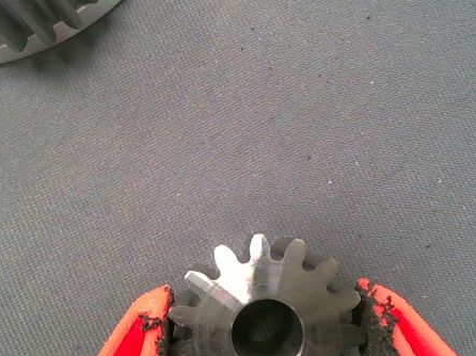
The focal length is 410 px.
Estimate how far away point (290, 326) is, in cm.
8.6
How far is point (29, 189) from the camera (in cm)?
10.7
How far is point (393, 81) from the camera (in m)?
0.111
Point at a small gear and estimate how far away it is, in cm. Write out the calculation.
Pixel: (265, 332)
Opposite edges: (175, 336), (364, 336)
Apparent size = 364 - 175 = 189 px
Real size ≈ 4.0 cm
Depth = focal length * real size / apparent size = 410 * 4.0 / 189 = 8.7 cm
